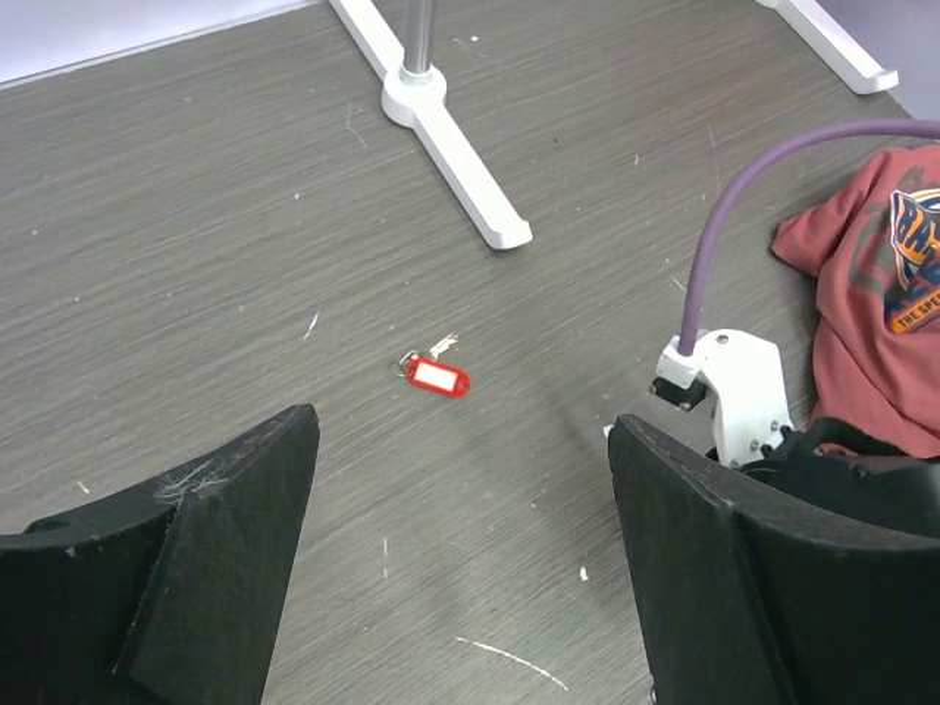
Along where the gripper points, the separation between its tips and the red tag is 7 in.
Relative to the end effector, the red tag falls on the left.
